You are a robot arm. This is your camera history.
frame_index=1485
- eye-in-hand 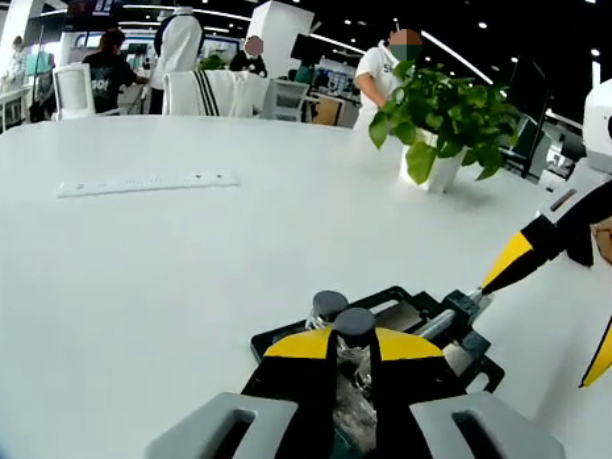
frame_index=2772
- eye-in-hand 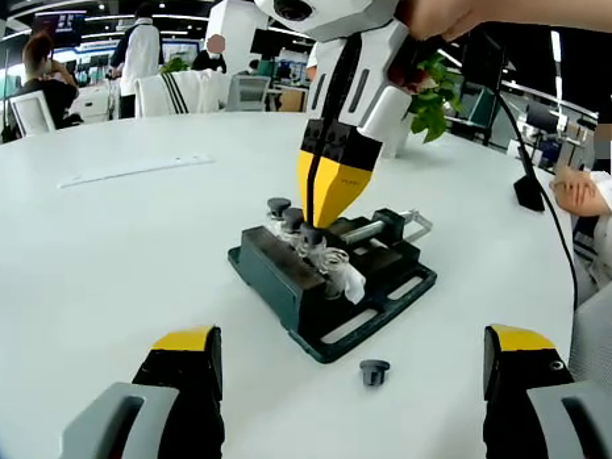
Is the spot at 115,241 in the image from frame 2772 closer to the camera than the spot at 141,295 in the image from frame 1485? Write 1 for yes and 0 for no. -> 0
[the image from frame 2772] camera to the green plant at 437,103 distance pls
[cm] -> around 55.9 cm
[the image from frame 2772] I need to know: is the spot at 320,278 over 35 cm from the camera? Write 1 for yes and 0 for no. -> 0
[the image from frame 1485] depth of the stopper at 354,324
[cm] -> around 12.6 cm
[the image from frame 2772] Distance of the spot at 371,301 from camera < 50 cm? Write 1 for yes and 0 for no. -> 1
